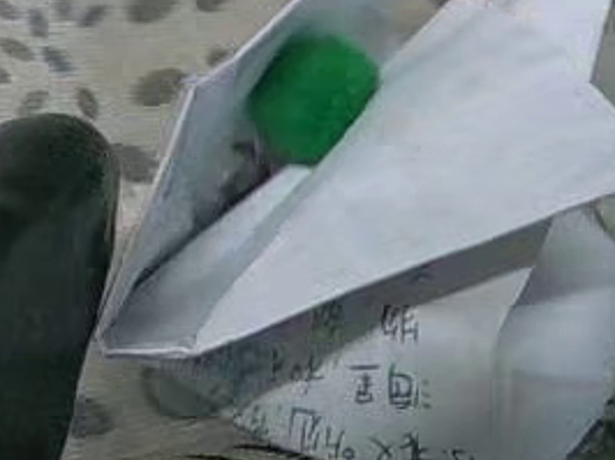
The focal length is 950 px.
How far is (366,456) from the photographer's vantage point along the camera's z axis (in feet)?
0.416

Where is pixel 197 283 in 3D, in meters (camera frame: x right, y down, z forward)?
(-0.012, 0.006, 0.109)

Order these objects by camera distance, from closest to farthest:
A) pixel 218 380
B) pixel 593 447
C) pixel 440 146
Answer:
pixel 440 146 < pixel 218 380 < pixel 593 447

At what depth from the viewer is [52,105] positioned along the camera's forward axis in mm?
143

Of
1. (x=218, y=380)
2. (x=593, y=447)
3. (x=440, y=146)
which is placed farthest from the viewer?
(x=593, y=447)

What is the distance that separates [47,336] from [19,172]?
15 millimetres

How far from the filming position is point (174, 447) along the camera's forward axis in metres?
0.134

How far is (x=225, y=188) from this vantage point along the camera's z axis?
12.3 centimetres

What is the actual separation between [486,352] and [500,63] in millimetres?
38

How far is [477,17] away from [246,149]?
0.115 feet

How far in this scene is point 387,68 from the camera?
12.7 cm

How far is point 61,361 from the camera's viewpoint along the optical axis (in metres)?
0.090

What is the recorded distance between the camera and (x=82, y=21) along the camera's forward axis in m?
0.148

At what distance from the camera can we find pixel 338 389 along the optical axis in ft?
0.413

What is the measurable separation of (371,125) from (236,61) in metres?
0.019

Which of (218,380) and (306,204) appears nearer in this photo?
(306,204)

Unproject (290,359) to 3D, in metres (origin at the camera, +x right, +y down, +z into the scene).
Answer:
(-0.002, 0.017, 0.126)

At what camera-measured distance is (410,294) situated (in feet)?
0.401

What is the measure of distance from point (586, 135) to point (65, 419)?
61 mm

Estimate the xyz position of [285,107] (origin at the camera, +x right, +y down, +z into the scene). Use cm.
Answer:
(-0.3, -1.6, 12.1)

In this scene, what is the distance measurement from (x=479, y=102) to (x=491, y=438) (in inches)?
1.86

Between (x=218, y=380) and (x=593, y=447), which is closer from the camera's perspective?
(x=218, y=380)
